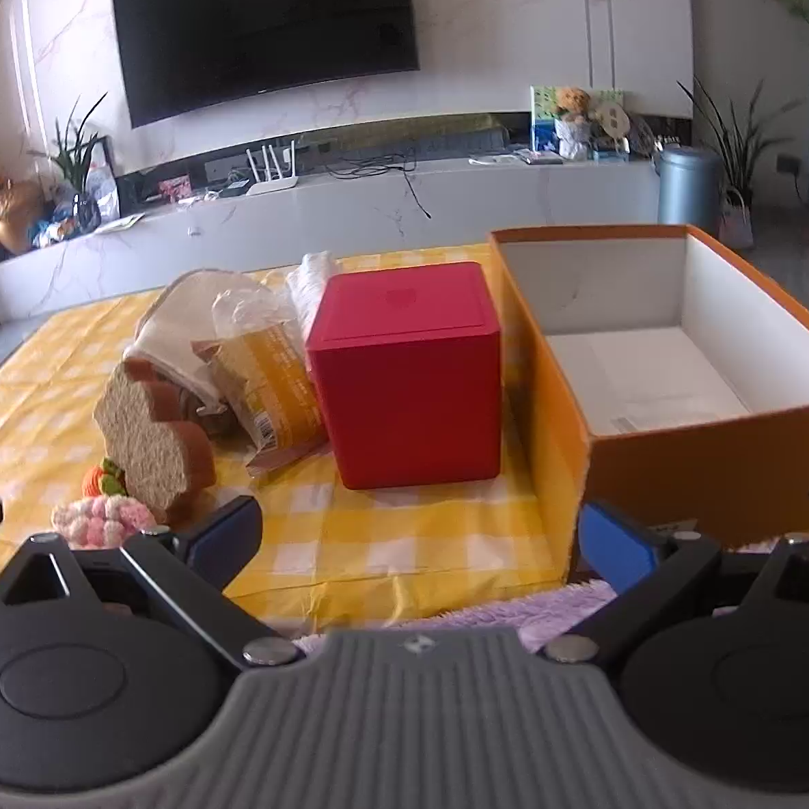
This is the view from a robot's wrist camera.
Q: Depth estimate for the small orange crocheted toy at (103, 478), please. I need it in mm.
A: about 330 mm
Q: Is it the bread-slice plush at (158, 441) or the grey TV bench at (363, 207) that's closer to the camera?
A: the bread-slice plush
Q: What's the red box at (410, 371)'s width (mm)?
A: about 118 mm
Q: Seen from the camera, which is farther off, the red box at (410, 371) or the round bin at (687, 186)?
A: the round bin
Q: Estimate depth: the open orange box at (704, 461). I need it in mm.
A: about 226 mm
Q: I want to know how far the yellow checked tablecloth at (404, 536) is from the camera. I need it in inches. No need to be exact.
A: about 13 in
